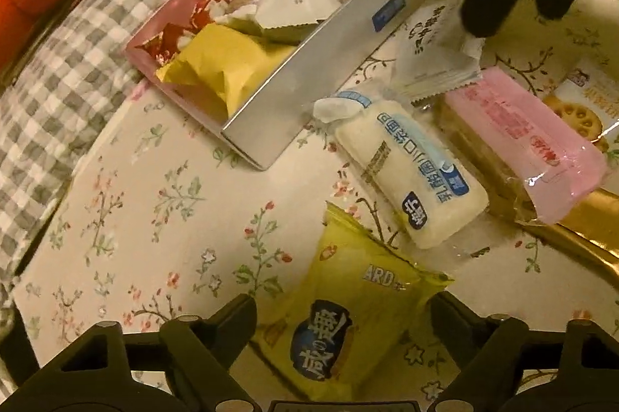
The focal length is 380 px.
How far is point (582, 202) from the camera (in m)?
0.14
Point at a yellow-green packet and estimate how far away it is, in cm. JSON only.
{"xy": [349, 324], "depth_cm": 14.1}
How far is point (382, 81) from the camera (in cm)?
21.4
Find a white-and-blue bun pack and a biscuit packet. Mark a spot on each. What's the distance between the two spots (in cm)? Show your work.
White-and-blue bun pack: pixel (415, 174), depth ≈ 16.1 cm
Biscuit packet: pixel (591, 104), depth ≈ 15.6 cm
Difference in the image plane ≈ 10.2 cm
Depth difference = 16.1 − 15.6 = 0.5 cm
Total distance = √(difference in the image plane² + depth difference²) = √(10.2² + 0.5²) = 10.2 cm
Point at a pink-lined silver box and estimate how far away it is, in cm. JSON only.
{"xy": [344, 29], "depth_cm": 19.5}
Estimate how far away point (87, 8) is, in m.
0.28
